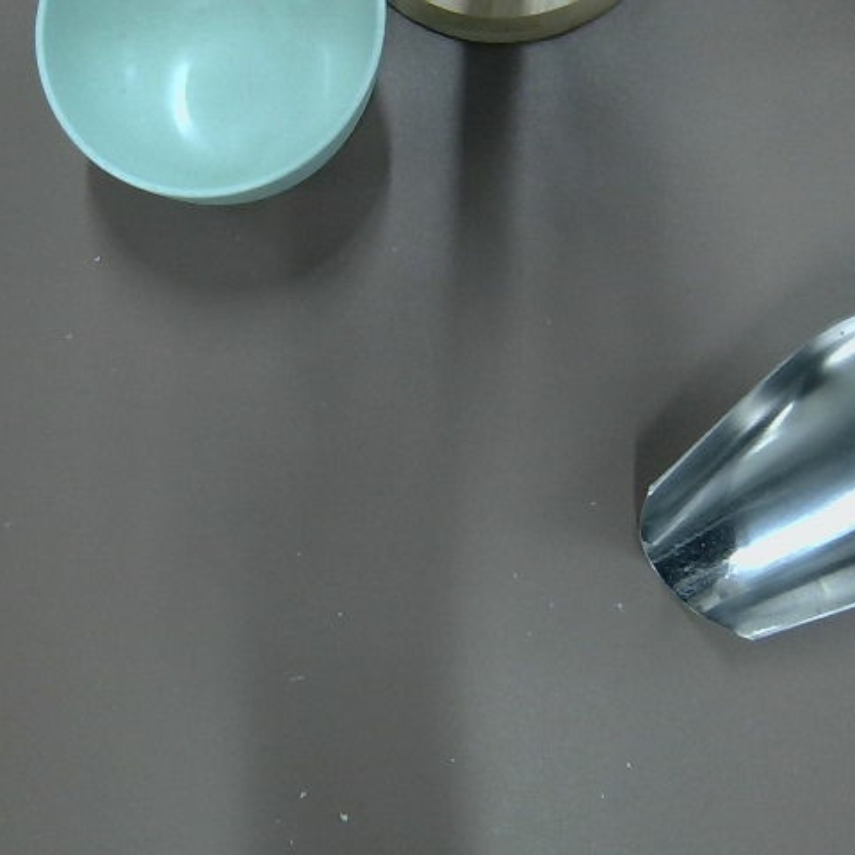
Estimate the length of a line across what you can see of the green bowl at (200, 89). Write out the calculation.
Physical size ≈ 12.1 cm
Edge pixels: (48, 102), (367, 102)
Size in pixels = 367 - 48 = 319 px
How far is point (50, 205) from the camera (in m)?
0.37
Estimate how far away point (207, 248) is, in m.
0.36
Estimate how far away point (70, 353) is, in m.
0.36
